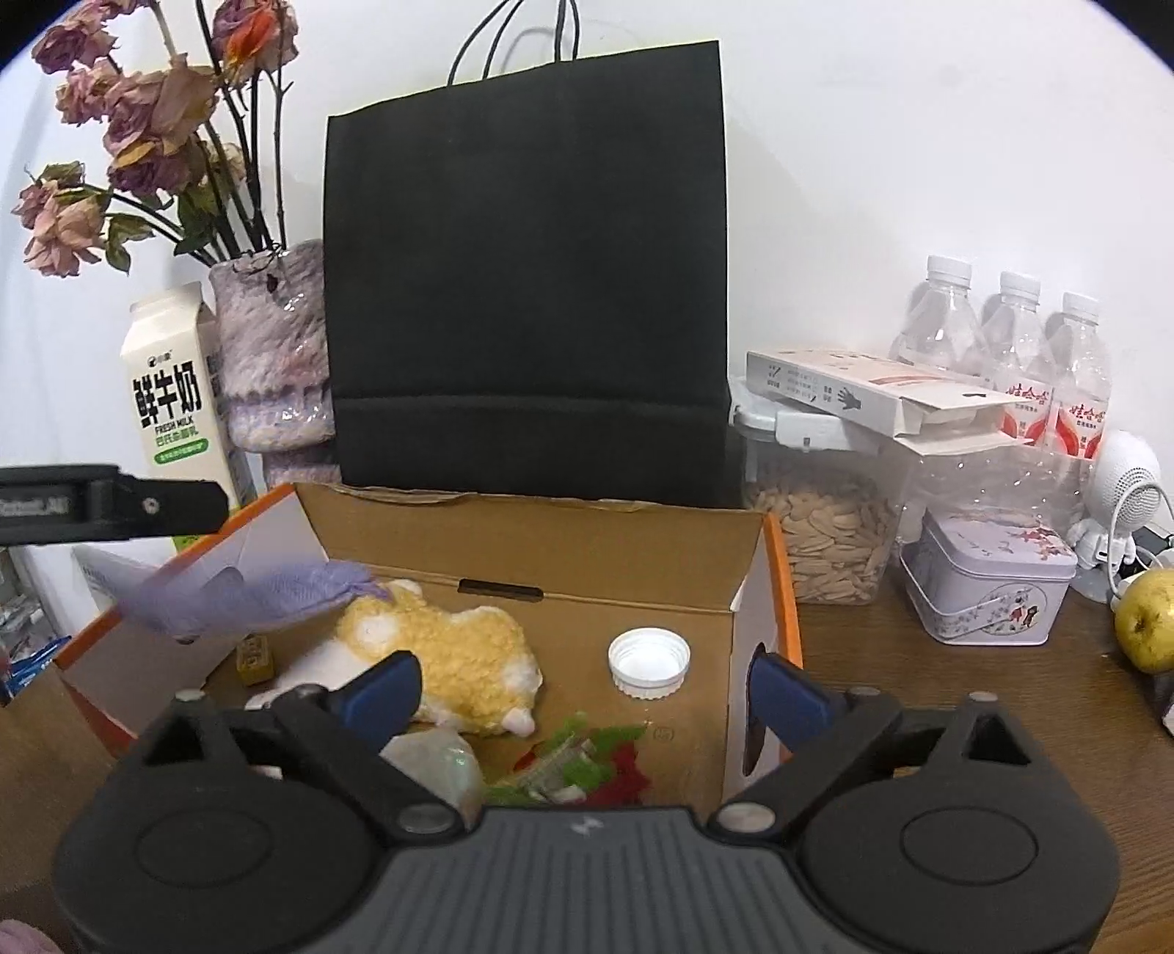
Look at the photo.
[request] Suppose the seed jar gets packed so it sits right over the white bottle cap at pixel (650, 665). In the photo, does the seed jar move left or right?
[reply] left
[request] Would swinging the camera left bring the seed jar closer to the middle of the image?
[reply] no
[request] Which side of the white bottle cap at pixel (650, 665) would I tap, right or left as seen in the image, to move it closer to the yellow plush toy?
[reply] right
